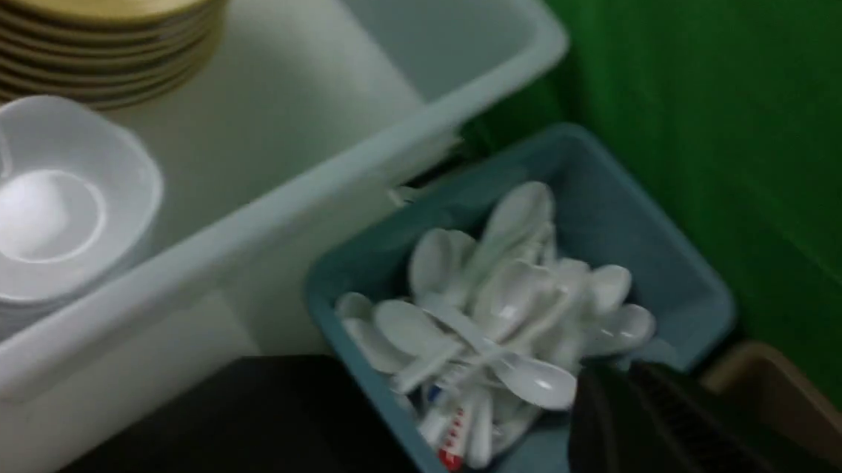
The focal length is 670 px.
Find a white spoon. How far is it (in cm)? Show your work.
Location: (609, 280)
Opposite edges: (592, 290), (629, 290)
Span in pixels = 629 - 592 = 37 px
Actual span ≈ 3.0 cm
Depth = focal length × actual span / span in pixels = 670 × 3.0 / 37 = 54.3 cm
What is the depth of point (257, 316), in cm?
50.1
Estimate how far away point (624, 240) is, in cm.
54.7
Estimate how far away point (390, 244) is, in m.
0.47
